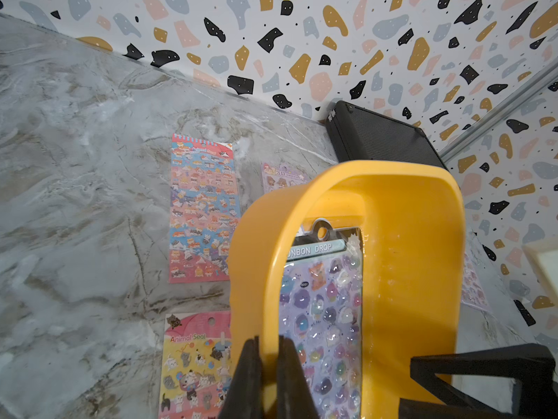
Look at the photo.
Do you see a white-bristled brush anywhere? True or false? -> false
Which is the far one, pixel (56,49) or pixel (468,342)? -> pixel (468,342)
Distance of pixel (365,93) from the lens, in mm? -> ~563 millimeters
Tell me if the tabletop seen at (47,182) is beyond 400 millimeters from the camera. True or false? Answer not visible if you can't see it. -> false
